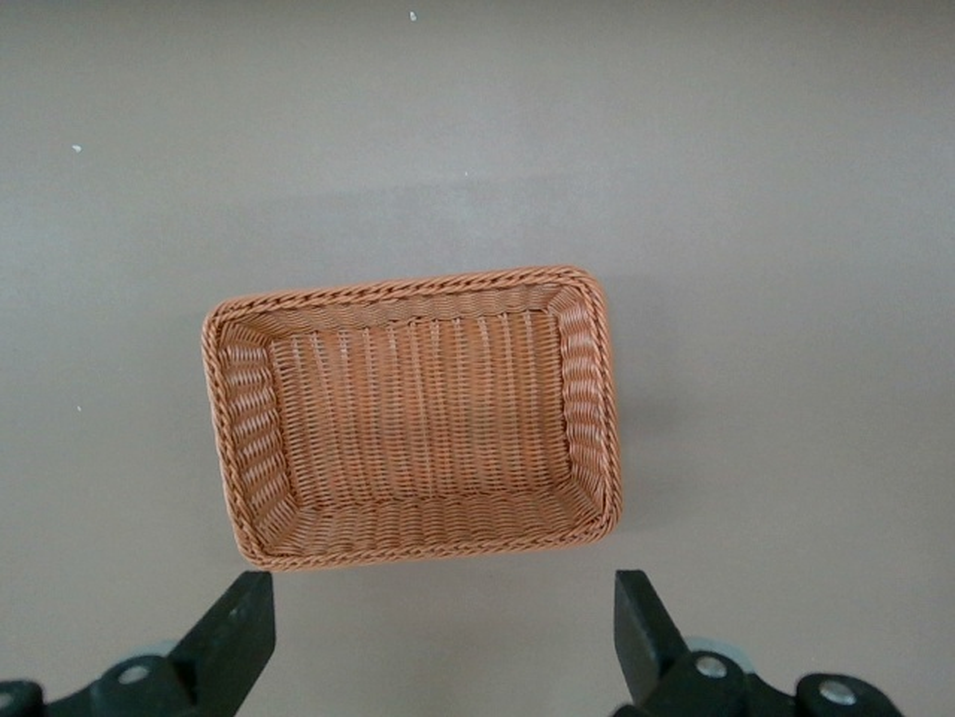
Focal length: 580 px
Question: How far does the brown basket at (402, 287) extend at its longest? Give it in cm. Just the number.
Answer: 34.3

